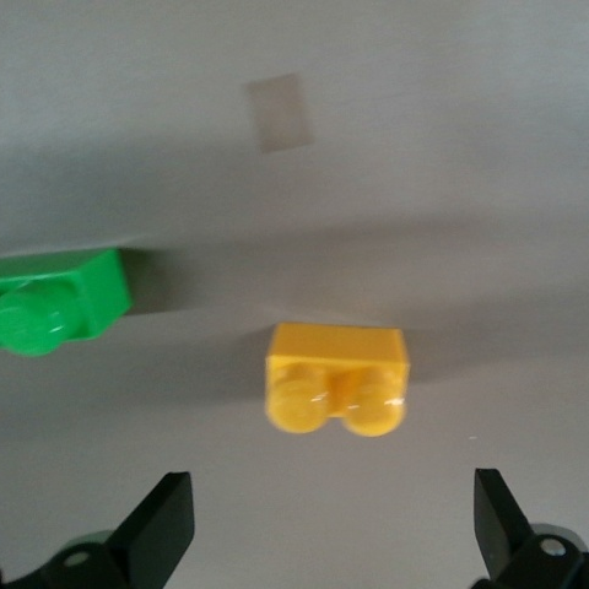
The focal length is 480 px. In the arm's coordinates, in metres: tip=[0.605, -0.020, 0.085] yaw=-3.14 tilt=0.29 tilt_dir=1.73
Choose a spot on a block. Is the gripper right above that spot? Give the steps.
Block: pixel (336, 377)
Spot straight below the gripper: (336, 399)
Offset right in the picture ≈ 0.000 m
Offset up in the picture ≈ 0.006 m
Picture right, in the arm's axes = (cos(yaw), sin(yaw)) = (cos(-3.14), sin(-3.14)) = (-1.000, -0.002)
Picture up, in the arm's axes = (-sin(yaw), cos(yaw)) = (0.002, -1.000)
Move = offset right * picture right + offset up * picture up = 0.000 * (-1.000, -0.002) + 0.006 * (0.002, -1.000) = (0.000, -0.006) m
Target = tip + move = (0.605, -0.020) + (0.000, -0.006) = (0.605, -0.026) m
Length of the move = sqrt(0.000^2 + (-0.006)^2) = 0.006 m
Lined up (within 0.02 m)? 0.006 < 0.02, so yes
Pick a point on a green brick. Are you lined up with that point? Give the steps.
Green brick: pixel (49, 306)
Spot straight below the gripper: (336, 399)
Offset right in the picture ≈ -0.108 m
Offset up in the picture ≈ 0.051 m
Picture right, in the arm's axes = (cos(yaw), sin(yaw)) = (cos(-3.14), sin(-3.14)) = (-1.000, -0.002)
Picture up, in the arm's axes = (-sin(yaw), cos(yaw)) = (0.002, -1.000)
Move = offset right * picture right + offset up * picture up = -0.108 * (-1.000, -0.002) + 0.051 * (0.002, -1.000) = (0.108, -0.051) m
Target = tip + move = (0.605, -0.020) + (0.108, -0.051) = (0.713, -0.071) m
Length of the move = sqrt(0.108^2 + (-0.051)^2) = 0.119 m
Lined up (within 0.02 m)? 0.119 >= 0.02, so no
